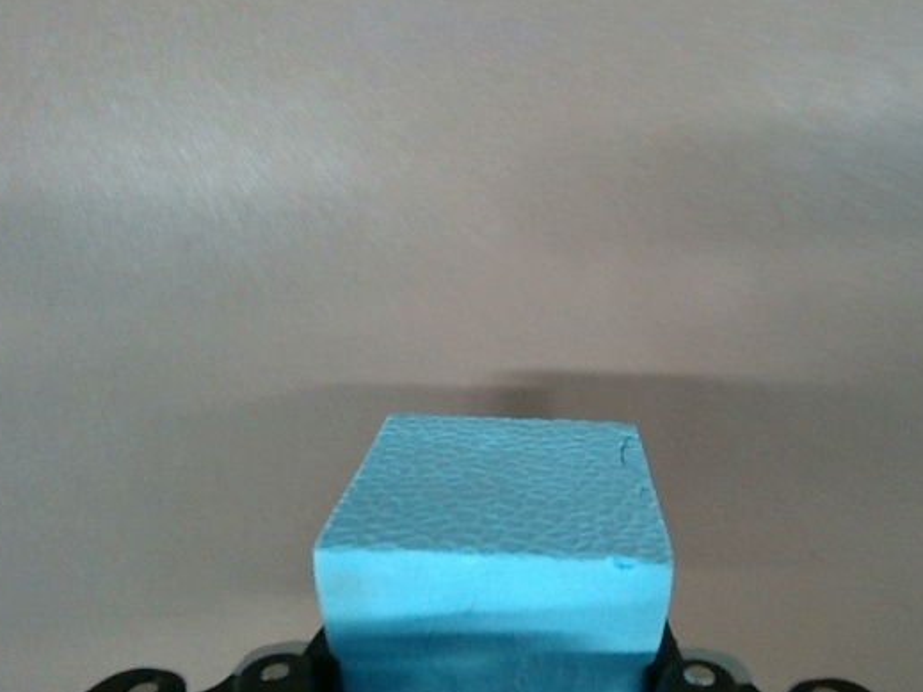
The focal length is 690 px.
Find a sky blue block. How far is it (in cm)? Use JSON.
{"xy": [493, 557], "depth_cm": 10.9}
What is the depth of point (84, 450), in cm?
21.9
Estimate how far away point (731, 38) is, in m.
0.182
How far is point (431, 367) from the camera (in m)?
0.208
